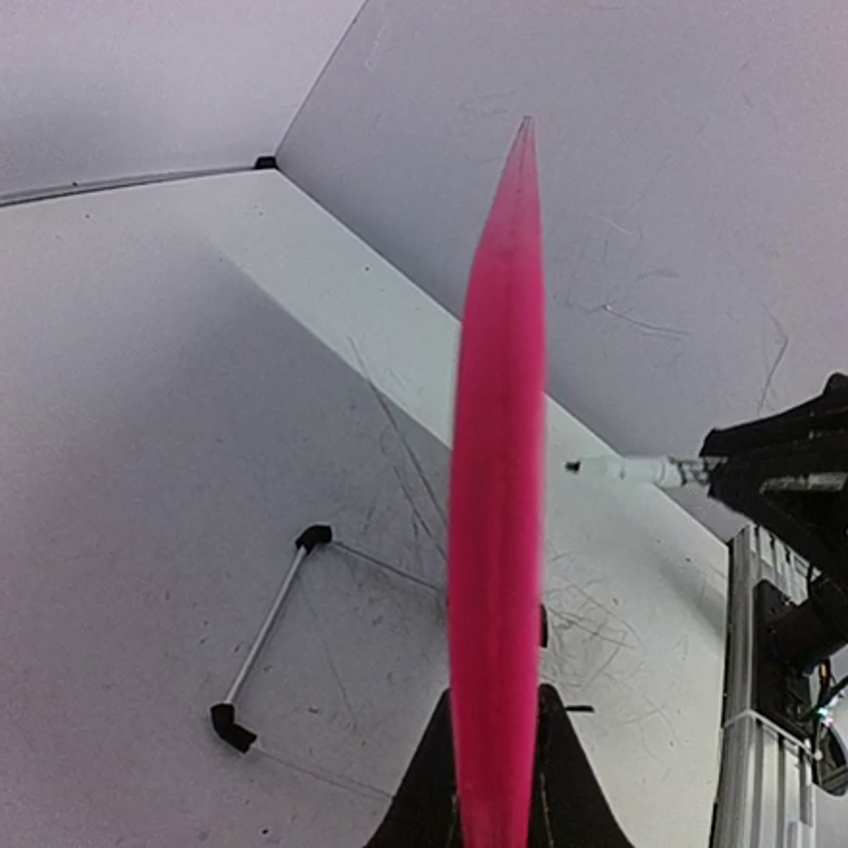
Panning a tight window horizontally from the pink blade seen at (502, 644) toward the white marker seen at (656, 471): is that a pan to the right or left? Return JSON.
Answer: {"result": "right"}
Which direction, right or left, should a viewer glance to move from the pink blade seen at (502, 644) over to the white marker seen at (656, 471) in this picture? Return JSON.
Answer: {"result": "right"}
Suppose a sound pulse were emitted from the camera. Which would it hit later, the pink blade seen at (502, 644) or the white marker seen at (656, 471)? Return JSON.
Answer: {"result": "the white marker"}
